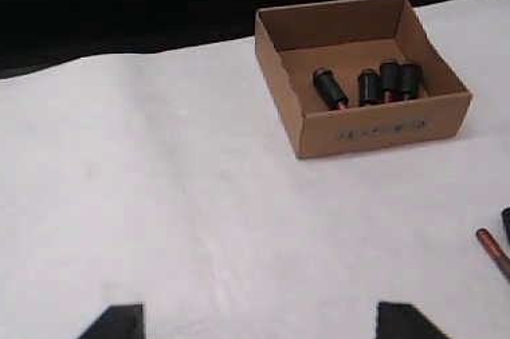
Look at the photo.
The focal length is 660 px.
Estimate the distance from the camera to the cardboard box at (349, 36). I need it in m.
The range from the camera to the cardboard box at (349, 36) is 0.672 metres.

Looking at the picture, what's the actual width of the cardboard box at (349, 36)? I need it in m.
Edge to edge, the cardboard box at (349, 36) spans 0.160 metres.

